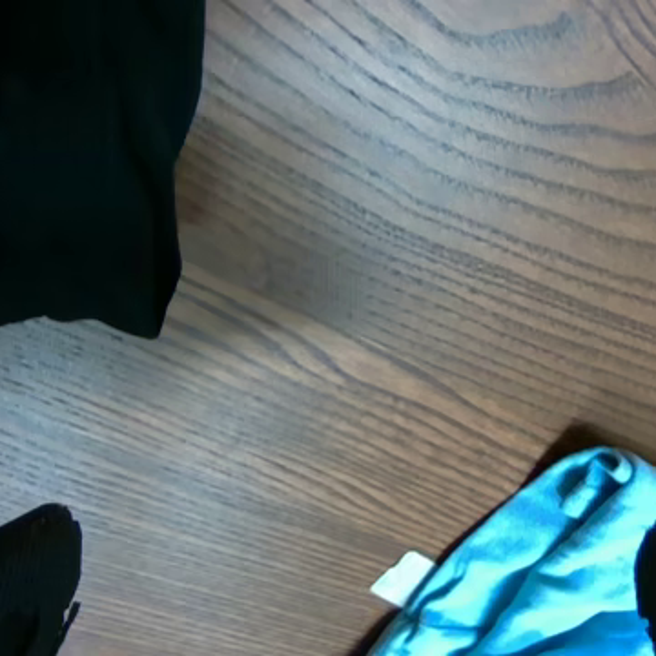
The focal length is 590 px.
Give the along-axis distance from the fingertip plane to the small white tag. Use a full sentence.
Looking down the gripper's axis, the fingertips are behind the small white tag by 11.1 cm.
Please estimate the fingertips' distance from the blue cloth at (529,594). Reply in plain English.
Distance from the fingertips to the blue cloth at (529,594): 19.0 cm.
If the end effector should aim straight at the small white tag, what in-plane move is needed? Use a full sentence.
To line the gripper up with the small white tag, it should move 1.7 cm right and 13.9 cm down.
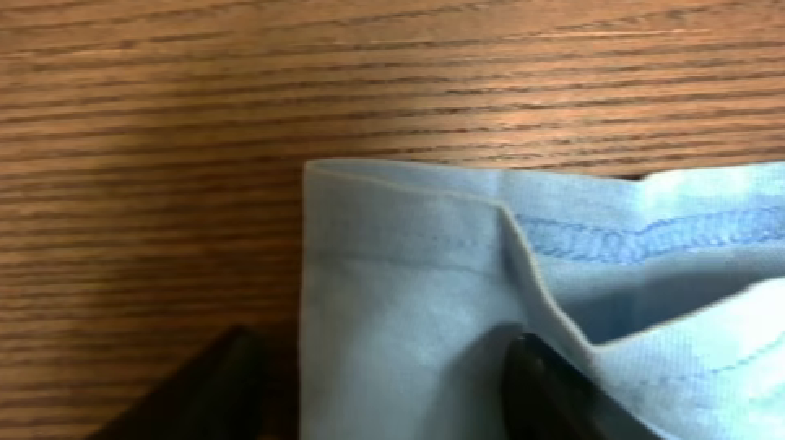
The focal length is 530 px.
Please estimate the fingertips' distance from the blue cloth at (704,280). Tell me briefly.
Distance from the fingertips to the blue cloth: 5.9 cm.
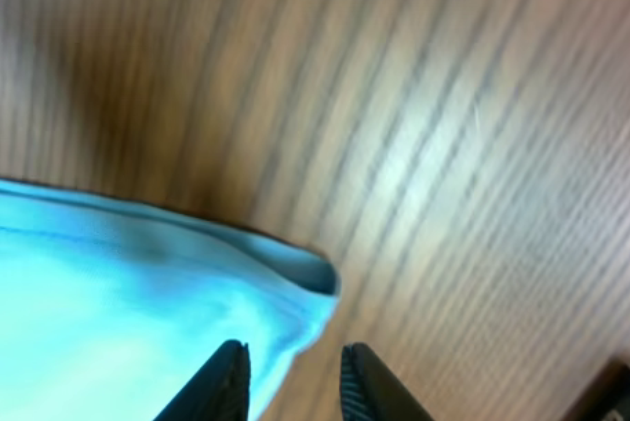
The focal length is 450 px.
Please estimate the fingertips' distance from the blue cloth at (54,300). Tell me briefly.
Distance from the fingertips to the blue cloth: 6.8 cm.
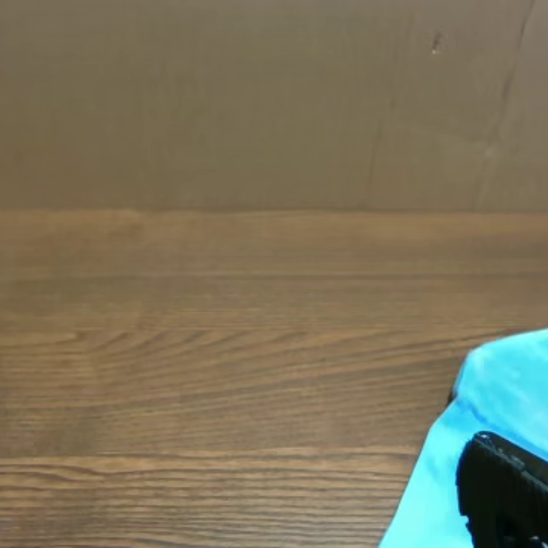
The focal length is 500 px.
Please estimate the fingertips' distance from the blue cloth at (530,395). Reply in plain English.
Distance from the fingertips to the blue cloth at (530,395): 31.4 cm.
